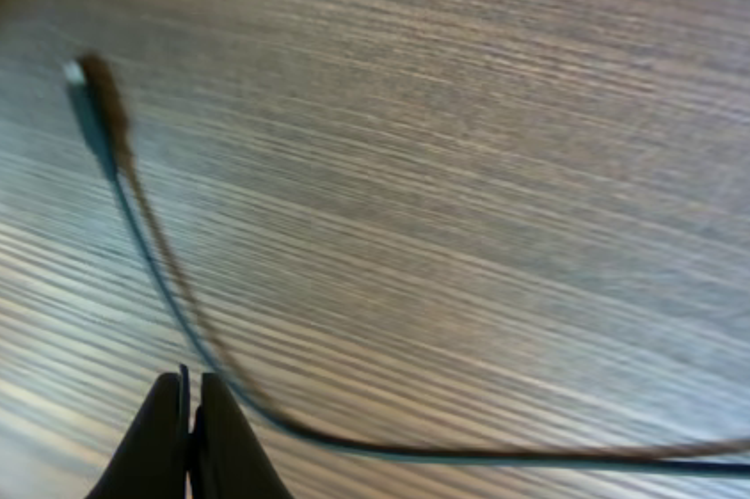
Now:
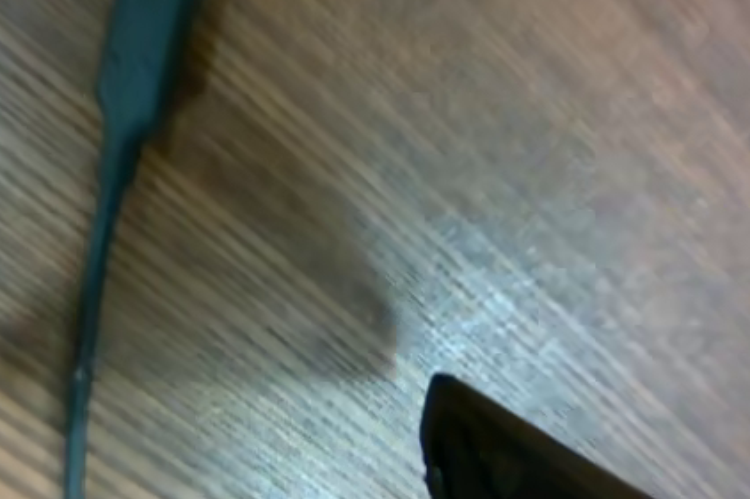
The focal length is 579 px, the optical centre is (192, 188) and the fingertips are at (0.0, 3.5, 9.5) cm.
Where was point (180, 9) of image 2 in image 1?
[92, 101]
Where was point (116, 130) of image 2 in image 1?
[100, 158]
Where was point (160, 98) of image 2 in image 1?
[106, 138]
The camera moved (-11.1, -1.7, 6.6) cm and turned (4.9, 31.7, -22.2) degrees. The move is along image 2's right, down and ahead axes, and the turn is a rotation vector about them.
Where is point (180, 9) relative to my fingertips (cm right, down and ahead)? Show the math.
Same point in image 1: (92, 101)
Lens distortion: small
With the camera's turn undone = (92, 101) rotated by (-4.9, -31.7, 22.2) degrees = (-256, 21)
Disparity in x = -256 − 180 = -436 px
Pixels from centre = -256 − 192 = -448 px
Depth = (focal length × move right − pixels from centre × move ahead) ÷ disparity = (579 × (-11.1) − (-448) × 6.6) ÷ (-436) = (-6426.9 − (-2956.8)) ÷ (-436) = -3470.1 ÷ (-436) = 8.0 cm
Right of the camera = (x − centre x) × depth ÷ focal length = (180 − 192) × 8.0 ÷ 579 = -0.2 cm
Down from the camera = (y − centre y) × depth ÷ focal length = (9 − 188) × 8.0 ÷ 579 = -2.5 cm
From the fingertips = (right, down, depth) − fingertips = (-0.2, -2.5, 8.0) − (0.0, 3.5, 9.5) = (-0.2, -6.0, -1.5) cm
If I closed now, would that point be between the fingertips? no
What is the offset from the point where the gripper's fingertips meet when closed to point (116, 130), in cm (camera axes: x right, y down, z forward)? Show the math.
Same point in image 1: (100, 158)
Lens distortion: small
With the camera's turn undone = (100, 158) rotated by (-4.9, -31.7, 22.2) degrees = (-279, 90)
Disparity in x = -279 − 116 = -395 px
Pixels from centre = -279 − 192 = -471 px
Depth = (focal length × move right − pixels from centre × move ahead) ÷ disparity = (579 × (-11.1) − (-471) × 6.6) ÷ (-395) = (-6426.9 − (-3108.6)) ÷ (-395) = -3318.3 ÷ (-395) = 8.4 cm
Right of the camera = (x − centre x) × depth ÷ focal length = (116 − 192) × 8.4 ÷ 579 = -1.1 cm
Down from the camera = (y − centre y) × depth ÷ focal length = (130 − 188) × 8.4 ÷ 579 = -0.8 cm
From the fingertips = (right, down, depth) − fingertips = (-1.1, -0.8, 8.4) − (0.0, 3.5, 9.5) = (-1.1, -4.3, -1.1) cm
If I closed now, would that point be between the fingertips? no
